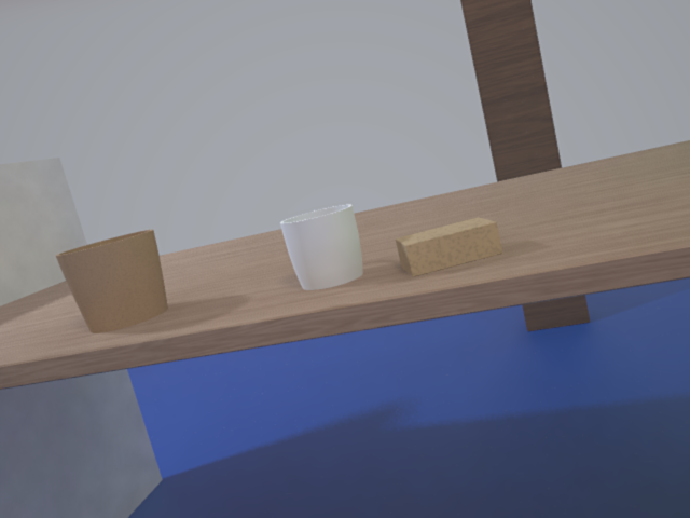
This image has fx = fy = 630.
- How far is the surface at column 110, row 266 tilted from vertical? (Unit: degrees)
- 5 degrees
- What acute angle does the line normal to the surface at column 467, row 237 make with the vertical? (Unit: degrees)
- 90 degrees
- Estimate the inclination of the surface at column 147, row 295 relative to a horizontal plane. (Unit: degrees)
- 83 degrees
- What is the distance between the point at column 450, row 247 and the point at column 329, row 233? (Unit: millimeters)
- 138 millimetres
